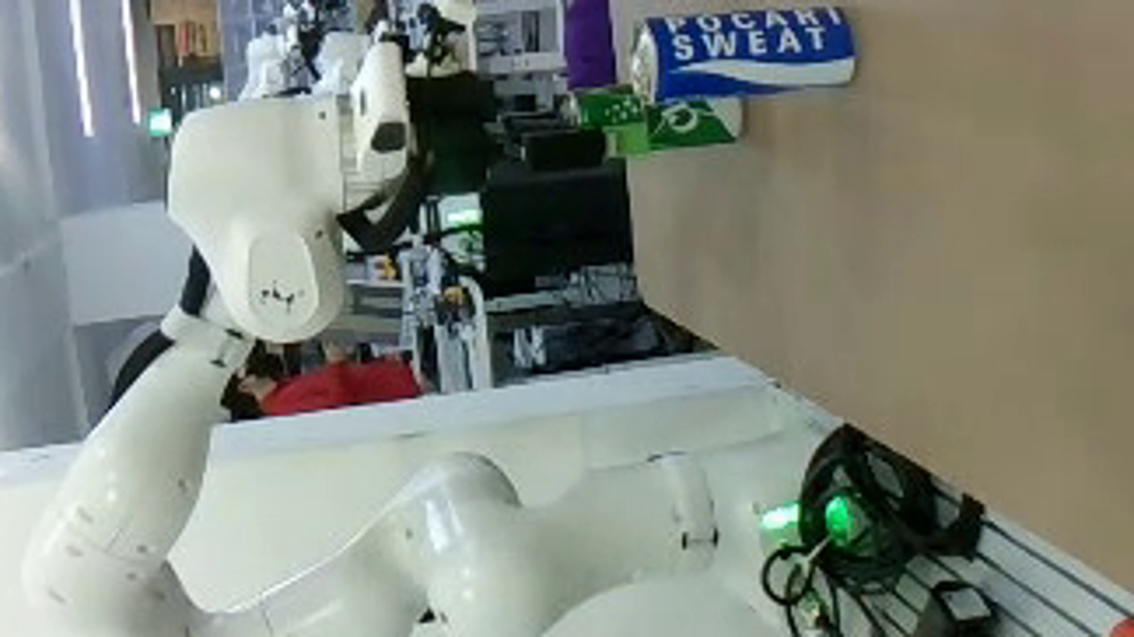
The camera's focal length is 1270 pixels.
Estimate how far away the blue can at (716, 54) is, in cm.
77.9
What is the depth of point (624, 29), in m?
1.227
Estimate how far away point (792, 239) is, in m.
0.888
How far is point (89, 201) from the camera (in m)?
5.835
